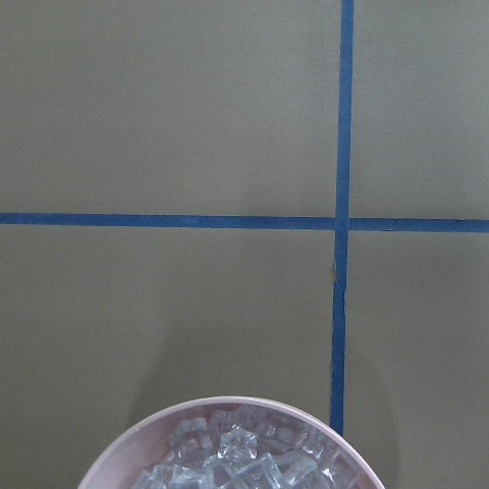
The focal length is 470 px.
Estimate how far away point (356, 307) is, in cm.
36.2
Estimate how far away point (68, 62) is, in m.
0.41
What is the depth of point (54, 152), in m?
0.40
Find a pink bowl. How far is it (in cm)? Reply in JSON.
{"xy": [140, 447], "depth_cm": 30.0}
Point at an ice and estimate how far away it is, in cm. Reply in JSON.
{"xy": [239, 442], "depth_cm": 29.8}
